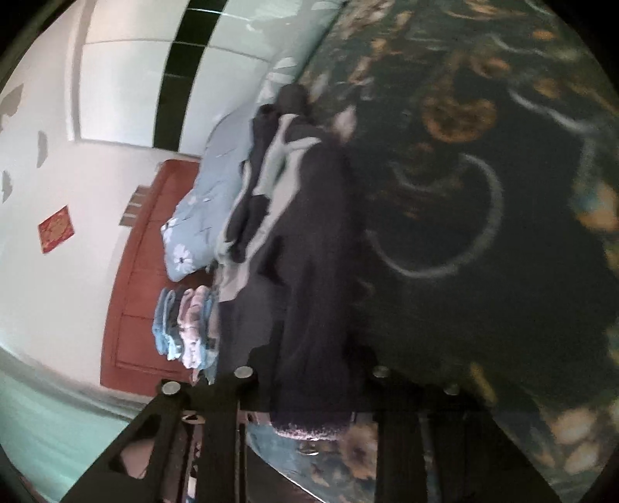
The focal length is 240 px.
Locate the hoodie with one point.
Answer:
(310,271)

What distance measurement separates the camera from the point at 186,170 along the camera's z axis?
164.6cm

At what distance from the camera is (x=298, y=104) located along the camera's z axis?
277 millimetres

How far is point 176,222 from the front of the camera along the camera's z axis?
1.120 m

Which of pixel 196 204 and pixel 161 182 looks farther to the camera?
pixel 161 182

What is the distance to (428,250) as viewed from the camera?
91 mm

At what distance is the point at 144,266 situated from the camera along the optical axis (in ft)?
3.833

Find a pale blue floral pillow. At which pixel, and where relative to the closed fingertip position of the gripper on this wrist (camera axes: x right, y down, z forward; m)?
[201,209], offset (-0.532, -0.316, 0.946)

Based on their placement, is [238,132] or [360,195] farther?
[238,132]

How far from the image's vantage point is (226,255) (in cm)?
46.5

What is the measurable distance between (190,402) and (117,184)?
2.195 m

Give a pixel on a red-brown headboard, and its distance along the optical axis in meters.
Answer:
(132, 302), 1.047 meters

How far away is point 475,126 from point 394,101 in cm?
7.1

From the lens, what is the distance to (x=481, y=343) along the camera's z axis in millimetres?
62

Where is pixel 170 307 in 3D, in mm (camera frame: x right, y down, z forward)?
(-448, 135, 671)

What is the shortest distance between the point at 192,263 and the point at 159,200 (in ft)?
2.562

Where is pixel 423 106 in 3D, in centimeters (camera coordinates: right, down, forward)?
(6.2, -8.6, 9.5)

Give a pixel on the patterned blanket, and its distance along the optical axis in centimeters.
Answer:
(484,232), 6.8 centimeters

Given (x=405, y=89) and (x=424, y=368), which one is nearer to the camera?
(x=424, y=368)

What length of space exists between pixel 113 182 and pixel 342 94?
2.143 m

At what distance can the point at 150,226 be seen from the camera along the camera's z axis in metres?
1.303
